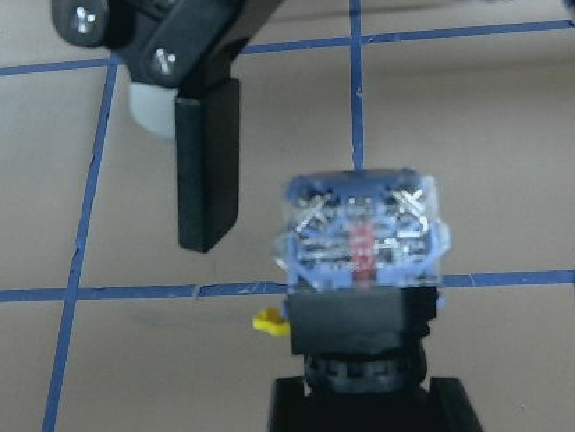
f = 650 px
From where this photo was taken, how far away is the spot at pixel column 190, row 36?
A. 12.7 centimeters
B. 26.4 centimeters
A

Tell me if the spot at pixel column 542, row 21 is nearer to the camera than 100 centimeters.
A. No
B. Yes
B

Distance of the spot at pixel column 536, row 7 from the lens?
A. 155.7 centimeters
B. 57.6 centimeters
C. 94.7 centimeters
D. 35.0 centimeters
B

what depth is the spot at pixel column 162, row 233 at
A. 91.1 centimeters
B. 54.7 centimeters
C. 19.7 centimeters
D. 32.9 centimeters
B

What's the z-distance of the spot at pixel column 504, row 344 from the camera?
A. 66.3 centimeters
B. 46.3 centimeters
B

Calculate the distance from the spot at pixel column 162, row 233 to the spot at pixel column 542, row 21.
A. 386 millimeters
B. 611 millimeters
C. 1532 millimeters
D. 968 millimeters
A

